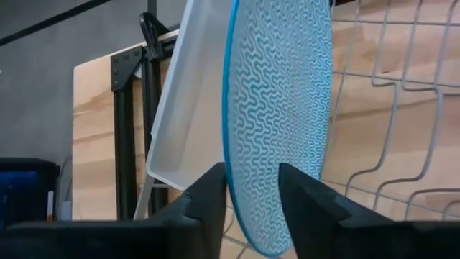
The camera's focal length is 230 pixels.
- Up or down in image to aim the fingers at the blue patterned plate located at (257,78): up
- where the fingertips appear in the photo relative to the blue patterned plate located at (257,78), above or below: below
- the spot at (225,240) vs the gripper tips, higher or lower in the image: lower
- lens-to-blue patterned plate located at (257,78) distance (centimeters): 10
